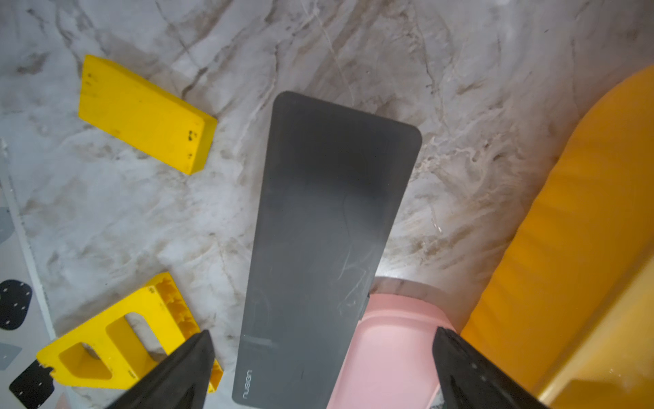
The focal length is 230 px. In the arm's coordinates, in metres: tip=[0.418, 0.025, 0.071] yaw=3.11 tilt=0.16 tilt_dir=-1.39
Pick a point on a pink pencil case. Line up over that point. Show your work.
Pink pencil case: at (392, 354)
Where the gripper would land: (325, 287)
Gap right in the image ≈ 0.046 m
Gap up in the image ≈ -0.059 m
Image right, in the arm's axes = (cos(yaw), sin(yaw)) = (cos(3.11), sin(3.11)) = (-1.000, 0.032)
Image up, in the arm's axes = (-sin(yaw), cos(yaw)) = (-0.032, -1.000)
Move = gap right * image right + gap up * image up = 0.046 * (-1.000, 0.032) + (-0.059) * (-0.032, -1.000) = (-0.044, 0.060) m
New position = tip + move = (0.418, 0.025) + (-0.044, 0.060) = (0.374, 0.085) m
Distance to move = sqrt((-0.044)^2 + 0.060^2) = 0.074 m
Already lined up (within 0.02 m)? 0.074 >= 0.02, so no
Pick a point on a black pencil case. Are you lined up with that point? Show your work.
Black pencil case: at (328, 230)
Where the gripper would land: (325, 287)
Gap right in the image ≈ 0.002 m
Gap up in the image ≈ 0.032 m
Image right, in the arm's axes = (cos(yaw), sin(yaw)) = (cos(3.11), sin(3.11)) = (-1.000, 0.032)
Image up, in the arm's axes = (-sin(yaw), cos(yaw)) = (-0.032, -1.000)
Move = gap right * image right + gap up * image up = 0.002 * (-1.000, 0.032) + 0.032 * (-0.032, -1.000) = (-0.003, -0.032) m
New position = tip + move = (0.418, 0.025) + (-0.003, -0.032) = (0.415, -0.007) m
Distance to move = sqrt((-0.003)^2 + (-0.032)^2) = 0.032 m
Lined up (within 0.02 m)? 0.032 >= 0.02, so no
